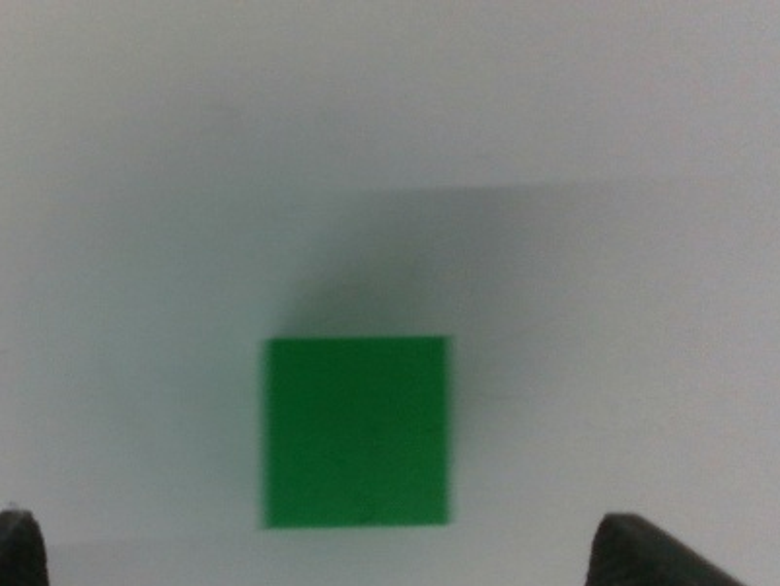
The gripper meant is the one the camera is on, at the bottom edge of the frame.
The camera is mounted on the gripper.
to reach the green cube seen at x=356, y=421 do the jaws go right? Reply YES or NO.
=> YES
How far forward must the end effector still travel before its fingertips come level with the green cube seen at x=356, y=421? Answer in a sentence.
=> Along where the gripper points, the separation between its tips and the green cube seen at x=356, y=421 is 0.117 m.
